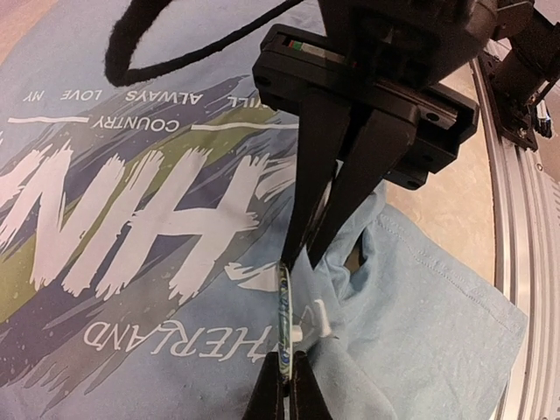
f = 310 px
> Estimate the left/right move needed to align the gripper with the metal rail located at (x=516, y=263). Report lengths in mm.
right 206
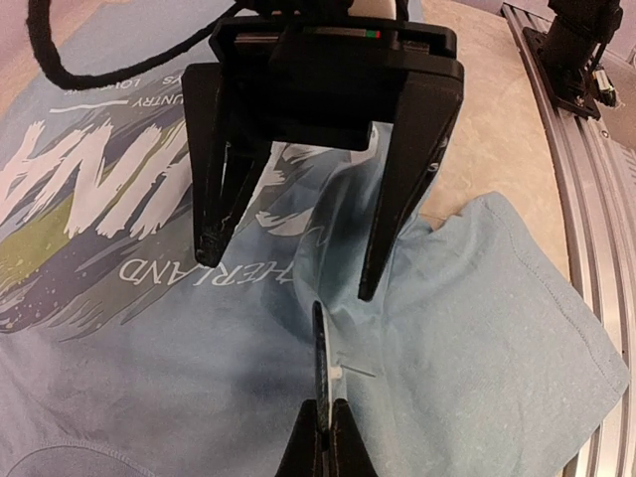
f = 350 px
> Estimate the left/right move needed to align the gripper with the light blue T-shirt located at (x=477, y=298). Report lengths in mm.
right 89
